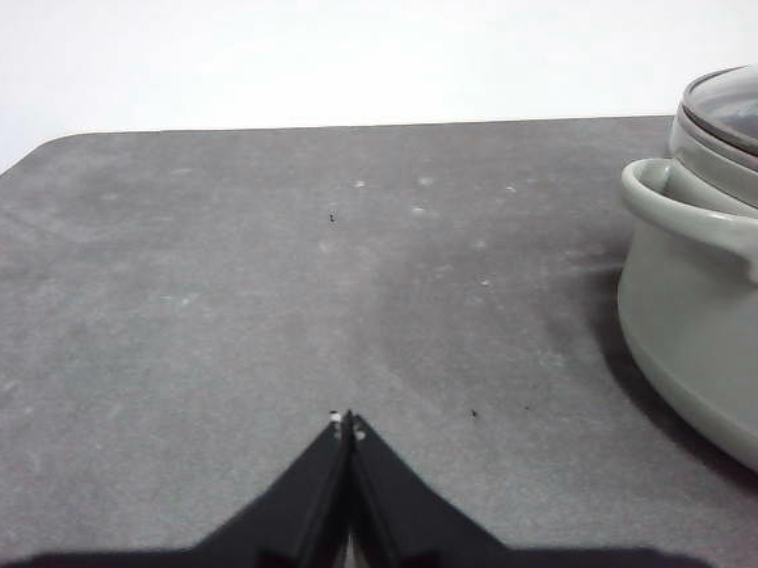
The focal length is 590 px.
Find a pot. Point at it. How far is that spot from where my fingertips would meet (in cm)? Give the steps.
Where the fingertips would meet: at (347, 435), depth ≈ 13.3 cm
Pot: at (691, 327), depth ≈ 25.9 cm
Ahead = object depth - fingertip depth = 25.9 - 13.3 = 12.6 cm
Right of the fingertips ≈ 14.9 cm
Down from the fingertips ≈ -2.2 cm
Distance = √(ahead² + right² + down²) = √(12.6² + 14.9² + (-2.2)²) = 19.6 cm
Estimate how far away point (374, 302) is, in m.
0.406
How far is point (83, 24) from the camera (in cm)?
68.8
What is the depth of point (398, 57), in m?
0.720
